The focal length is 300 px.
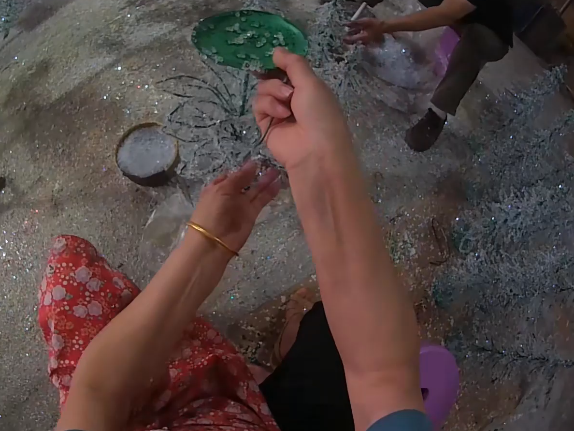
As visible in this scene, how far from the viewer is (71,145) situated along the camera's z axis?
0.766 metres

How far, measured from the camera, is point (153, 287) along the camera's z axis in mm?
263

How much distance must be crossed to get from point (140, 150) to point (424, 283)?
91.7 cm

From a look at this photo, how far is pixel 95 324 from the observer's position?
28.8 cm

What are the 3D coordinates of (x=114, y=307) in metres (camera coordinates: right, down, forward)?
(-0.217, 0.118, 0.317)

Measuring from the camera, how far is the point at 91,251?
32.7cm

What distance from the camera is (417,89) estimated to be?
1080mm

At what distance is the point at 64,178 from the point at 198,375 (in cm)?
77.0

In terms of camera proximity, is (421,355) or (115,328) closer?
(115,328)

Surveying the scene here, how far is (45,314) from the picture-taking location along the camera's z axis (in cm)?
26.6

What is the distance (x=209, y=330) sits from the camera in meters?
0.551

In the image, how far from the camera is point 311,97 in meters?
0.209

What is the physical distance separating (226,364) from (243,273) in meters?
0.397

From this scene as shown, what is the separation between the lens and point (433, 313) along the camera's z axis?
0.820 m

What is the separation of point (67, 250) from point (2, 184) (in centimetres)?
80.5

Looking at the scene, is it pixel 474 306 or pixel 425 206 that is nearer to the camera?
pixel 474 306

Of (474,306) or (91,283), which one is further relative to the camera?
(474,306)

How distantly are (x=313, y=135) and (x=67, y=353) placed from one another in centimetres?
37.0

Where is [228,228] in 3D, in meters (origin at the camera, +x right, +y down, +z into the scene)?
(-0.059, 0.013, 0.298)

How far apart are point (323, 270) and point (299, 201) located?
0.209ft

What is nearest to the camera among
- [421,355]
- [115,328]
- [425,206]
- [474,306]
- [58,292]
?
[115,328]

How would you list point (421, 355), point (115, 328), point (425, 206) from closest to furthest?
point (115, 328) → point (421, 355) → point (425, 206)

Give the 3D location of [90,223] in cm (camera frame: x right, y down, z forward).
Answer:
(-56.3, 1.8, 72.0)
